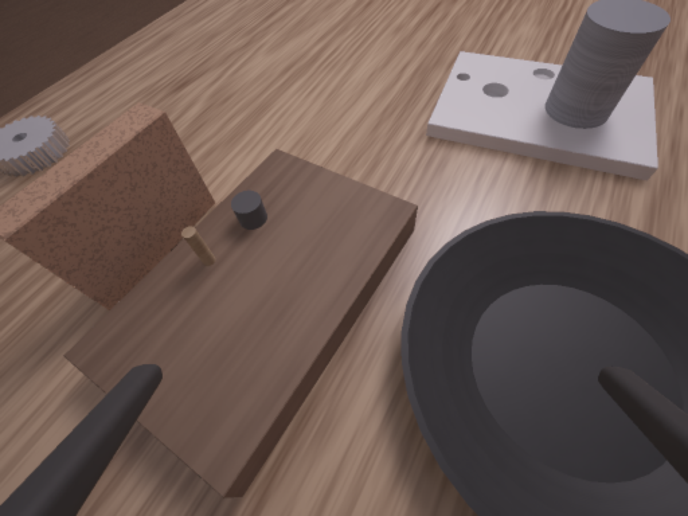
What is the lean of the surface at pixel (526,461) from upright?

Approximately 64°.

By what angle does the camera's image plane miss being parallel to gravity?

Approximately 57°.

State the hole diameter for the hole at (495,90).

Approximately 0.8 inches.

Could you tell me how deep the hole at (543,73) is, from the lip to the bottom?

Approximately 0.2 inches.

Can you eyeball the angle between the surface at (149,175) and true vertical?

Approximately 0°.

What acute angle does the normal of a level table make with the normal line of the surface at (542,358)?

Approximately 0°.

